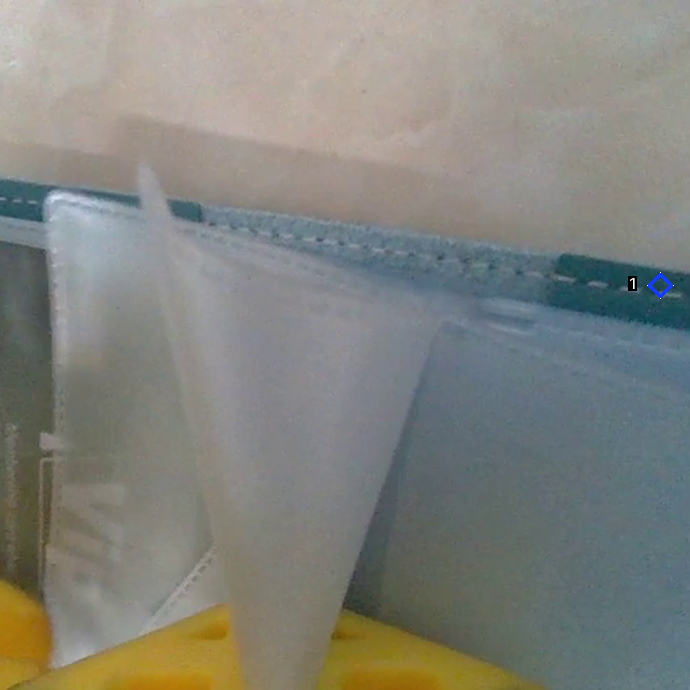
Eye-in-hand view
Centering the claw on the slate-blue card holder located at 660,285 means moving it 40 mm to the right and 53 mm up.
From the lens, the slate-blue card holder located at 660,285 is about 66 mm away.
